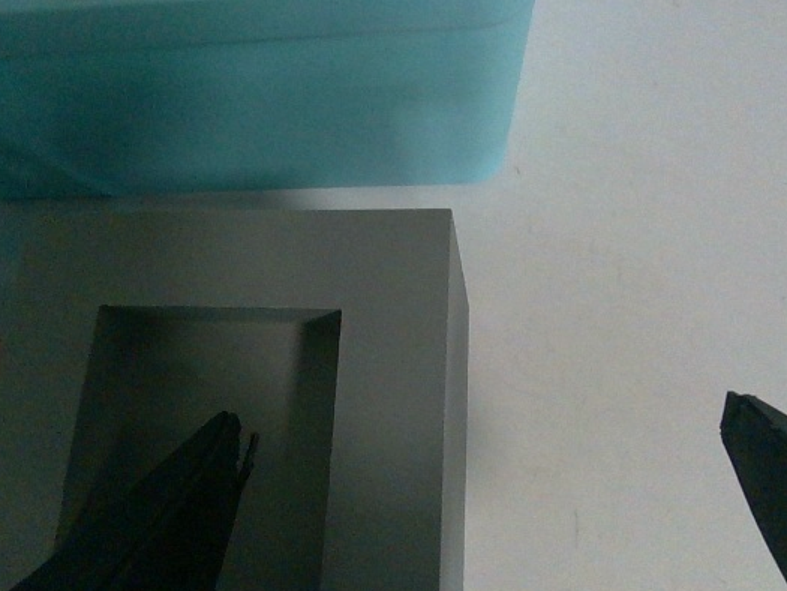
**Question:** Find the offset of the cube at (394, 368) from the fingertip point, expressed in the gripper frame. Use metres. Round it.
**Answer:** Left 0.01 m; up 0.00 m; forward 0.01 m

